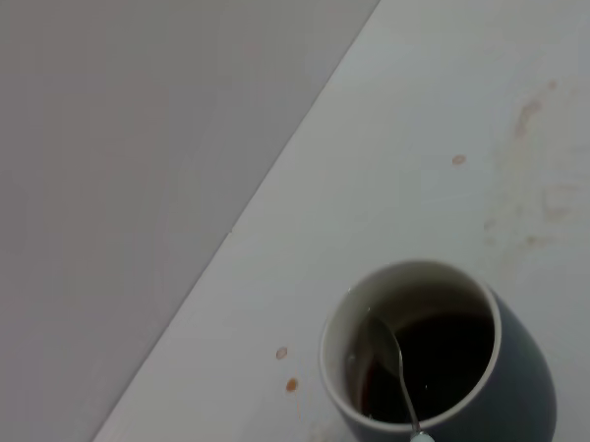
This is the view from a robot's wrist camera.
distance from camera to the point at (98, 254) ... 41 cm
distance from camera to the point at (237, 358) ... 41 cm
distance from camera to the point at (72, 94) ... 38 cm
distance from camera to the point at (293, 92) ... 53 cm
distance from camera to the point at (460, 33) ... 51 cm
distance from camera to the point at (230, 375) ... 40 cm
